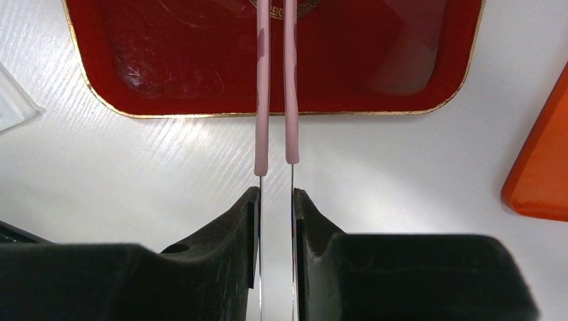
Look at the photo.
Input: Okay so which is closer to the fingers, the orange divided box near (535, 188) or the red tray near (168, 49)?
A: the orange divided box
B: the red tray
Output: B
